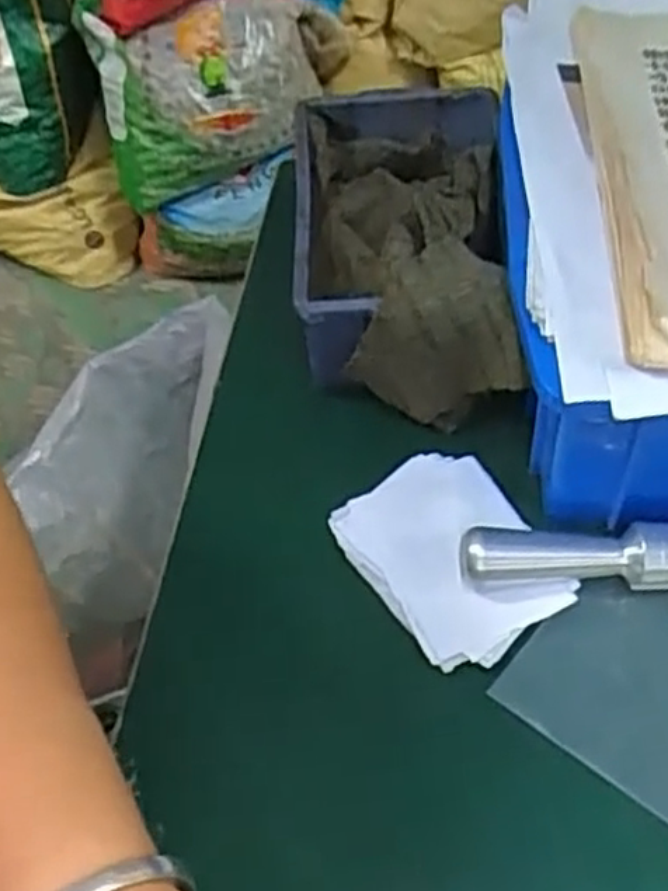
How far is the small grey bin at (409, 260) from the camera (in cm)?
40.3
